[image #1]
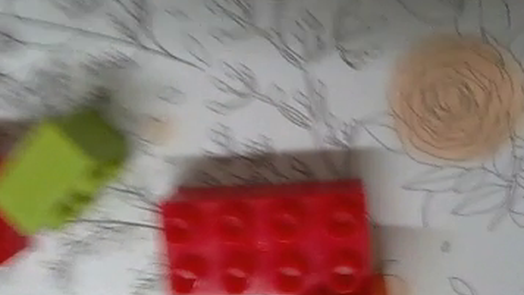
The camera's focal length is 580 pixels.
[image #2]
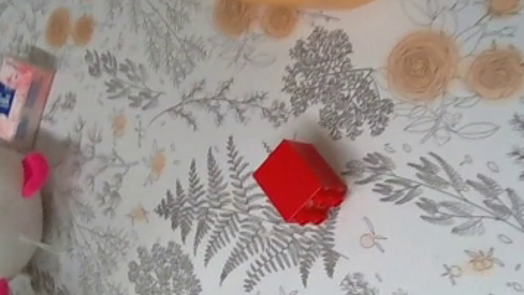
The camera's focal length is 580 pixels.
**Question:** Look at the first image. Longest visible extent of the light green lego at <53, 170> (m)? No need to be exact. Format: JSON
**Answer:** {"value_m": 0.04}

